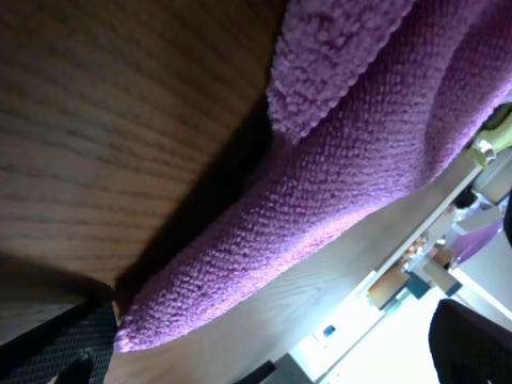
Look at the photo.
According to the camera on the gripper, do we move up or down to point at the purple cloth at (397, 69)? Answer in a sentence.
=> In the gripper's camera frame, the direction toward the purple cloth at (397, 69) is up.
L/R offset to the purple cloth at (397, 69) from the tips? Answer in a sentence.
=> To be in line with the purple cloth at (397, 69), the fingertips should slide 2.9 cm right.
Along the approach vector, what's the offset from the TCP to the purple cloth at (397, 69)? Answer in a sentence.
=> The gripper's remaining advance to be level with the purple cloth at (397, 69) is 0.9 cm.
